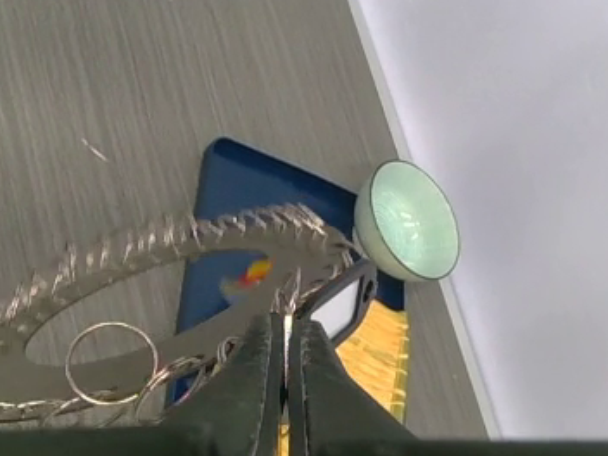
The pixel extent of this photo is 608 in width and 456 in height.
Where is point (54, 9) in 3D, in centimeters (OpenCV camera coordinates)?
(-19.2, -16.8, 52.5)

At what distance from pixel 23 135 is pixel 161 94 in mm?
124

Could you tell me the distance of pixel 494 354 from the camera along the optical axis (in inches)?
26.68

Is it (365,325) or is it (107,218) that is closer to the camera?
(107,218)

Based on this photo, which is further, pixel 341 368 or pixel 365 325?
pixel 365 325

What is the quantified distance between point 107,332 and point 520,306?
395 millimetres

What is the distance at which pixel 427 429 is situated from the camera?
60.1 centimetres

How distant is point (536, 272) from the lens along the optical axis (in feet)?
2.09

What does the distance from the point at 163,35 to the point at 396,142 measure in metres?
0.27

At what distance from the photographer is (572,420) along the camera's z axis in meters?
0.61

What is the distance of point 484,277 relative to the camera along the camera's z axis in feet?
2.24

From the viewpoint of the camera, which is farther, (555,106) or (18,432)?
(555,106)

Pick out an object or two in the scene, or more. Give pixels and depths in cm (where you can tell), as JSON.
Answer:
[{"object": "keyring", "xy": [73, 386]}, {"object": "pale green bowl", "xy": [413, 220], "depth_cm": 62.2}]

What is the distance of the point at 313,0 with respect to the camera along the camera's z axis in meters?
0.72

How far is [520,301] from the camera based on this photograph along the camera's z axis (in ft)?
2.14

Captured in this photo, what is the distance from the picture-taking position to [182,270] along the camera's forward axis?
50.9 centimetres

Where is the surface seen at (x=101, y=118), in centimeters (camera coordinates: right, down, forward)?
(-15.3, -8.3, 51.4)

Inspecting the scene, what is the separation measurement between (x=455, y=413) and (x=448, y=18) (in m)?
0.39
